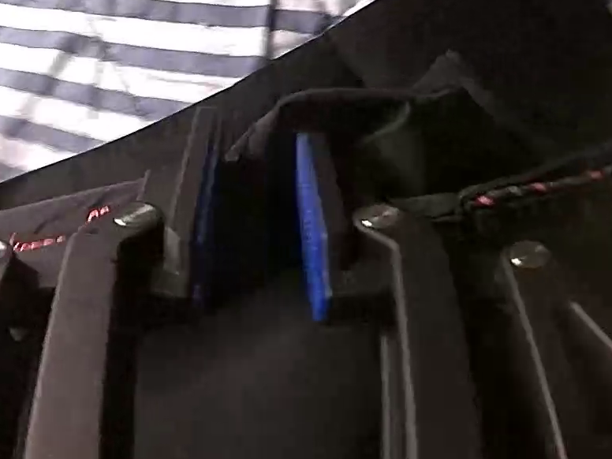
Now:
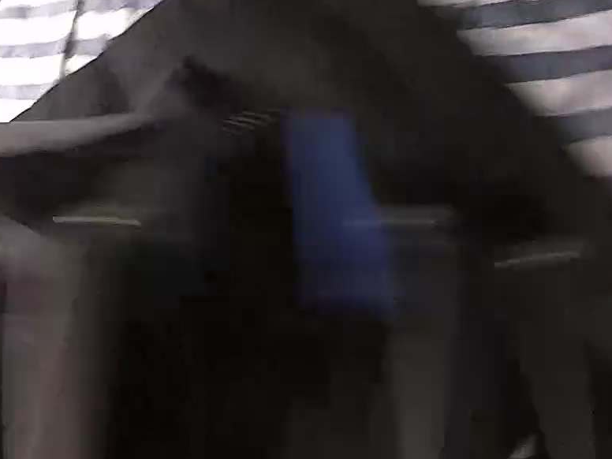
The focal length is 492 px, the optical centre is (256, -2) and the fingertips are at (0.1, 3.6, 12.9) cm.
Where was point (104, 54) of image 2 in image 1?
[331, 32]
